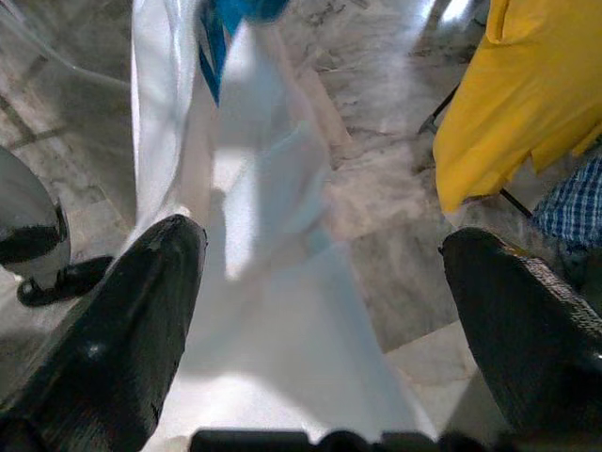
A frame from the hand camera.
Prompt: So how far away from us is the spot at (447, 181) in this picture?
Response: About 87.6 cm

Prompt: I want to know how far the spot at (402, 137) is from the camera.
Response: About 114.1 cm

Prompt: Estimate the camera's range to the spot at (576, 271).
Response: About 102.8 cm

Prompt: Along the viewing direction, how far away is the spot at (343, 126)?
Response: About 109.7 cm

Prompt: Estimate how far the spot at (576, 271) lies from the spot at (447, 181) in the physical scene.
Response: About 49.3 cm

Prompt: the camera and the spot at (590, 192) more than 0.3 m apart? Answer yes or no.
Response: Yes

